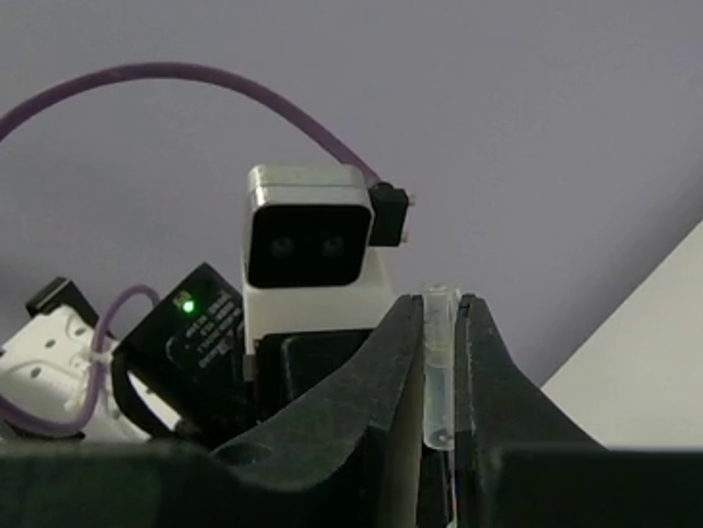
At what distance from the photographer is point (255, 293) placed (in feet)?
0.902

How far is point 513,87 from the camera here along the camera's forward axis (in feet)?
2.719

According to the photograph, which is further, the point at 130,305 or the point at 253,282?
the point at 130,305

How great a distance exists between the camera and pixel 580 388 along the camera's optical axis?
0.759 m

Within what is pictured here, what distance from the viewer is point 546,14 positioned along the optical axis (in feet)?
2.707

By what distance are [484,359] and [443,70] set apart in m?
0.748

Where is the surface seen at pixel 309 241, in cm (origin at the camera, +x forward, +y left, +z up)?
(26.6, 1.4, 0.8)

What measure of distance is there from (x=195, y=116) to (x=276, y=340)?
54.4 centimetres

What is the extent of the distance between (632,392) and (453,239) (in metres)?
0.261

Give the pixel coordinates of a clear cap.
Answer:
(442, 374)

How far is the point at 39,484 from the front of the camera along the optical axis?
0.121 ft

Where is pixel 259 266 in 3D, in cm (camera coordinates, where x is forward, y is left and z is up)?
(26.9, 3.1, -0.1)

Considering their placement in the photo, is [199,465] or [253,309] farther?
[253,309]

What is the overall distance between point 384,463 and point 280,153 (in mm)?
722

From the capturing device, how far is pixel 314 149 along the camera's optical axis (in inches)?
30.95

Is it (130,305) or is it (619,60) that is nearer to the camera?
(130,305)

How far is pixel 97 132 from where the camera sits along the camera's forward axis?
0.754 meters

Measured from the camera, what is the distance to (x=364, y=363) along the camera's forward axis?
0.355 feet
